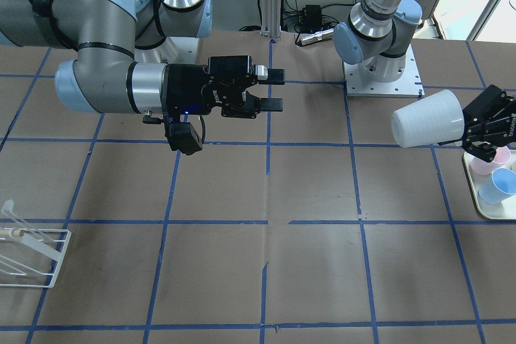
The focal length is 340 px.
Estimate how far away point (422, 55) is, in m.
1.190
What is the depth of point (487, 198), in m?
0.893
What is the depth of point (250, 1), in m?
2.358
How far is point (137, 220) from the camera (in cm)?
83.8
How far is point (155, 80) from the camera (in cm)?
47.8
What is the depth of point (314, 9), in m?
2.295
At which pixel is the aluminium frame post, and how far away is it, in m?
(270, 4), 1.092 m
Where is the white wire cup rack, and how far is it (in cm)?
(15, 254), 78.0 cm
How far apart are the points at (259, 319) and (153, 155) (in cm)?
52.2
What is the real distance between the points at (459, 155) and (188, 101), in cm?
80.4
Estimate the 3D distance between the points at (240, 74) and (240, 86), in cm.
2.7
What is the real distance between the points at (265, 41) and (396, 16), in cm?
45.6
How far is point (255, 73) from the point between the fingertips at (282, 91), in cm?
7.0
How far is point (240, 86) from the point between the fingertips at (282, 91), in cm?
7.6
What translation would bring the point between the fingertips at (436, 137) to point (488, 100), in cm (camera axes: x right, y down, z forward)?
6.0, -5.0, -3.7
